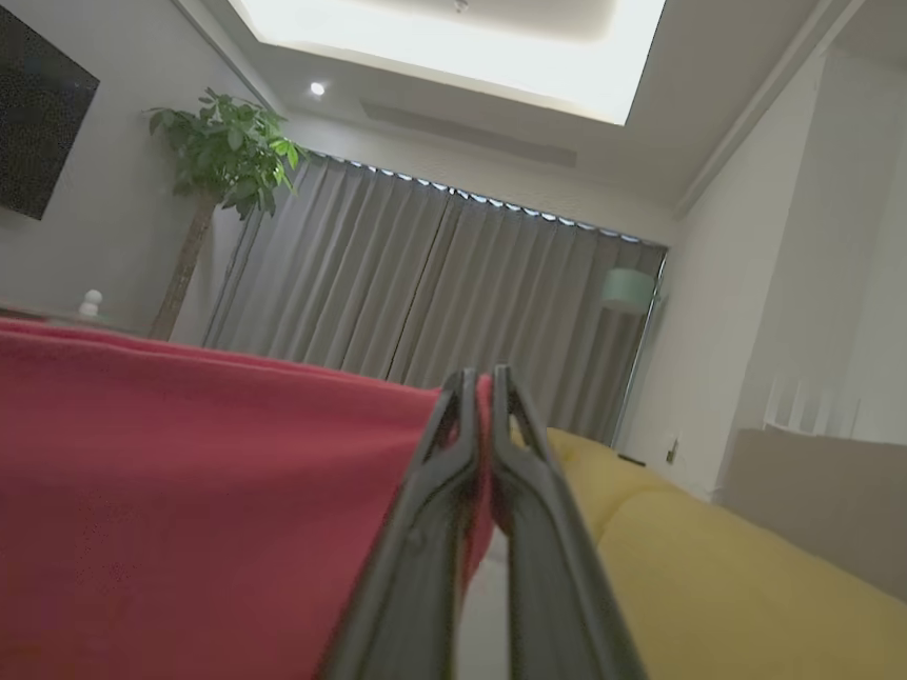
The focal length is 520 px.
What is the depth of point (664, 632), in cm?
67.8
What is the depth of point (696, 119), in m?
2.505
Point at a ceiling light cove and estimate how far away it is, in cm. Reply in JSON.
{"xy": [551, 71], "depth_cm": 272.8}
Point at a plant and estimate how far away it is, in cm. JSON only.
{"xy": [238, 155], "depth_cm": 288.6}
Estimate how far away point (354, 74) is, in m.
3.184
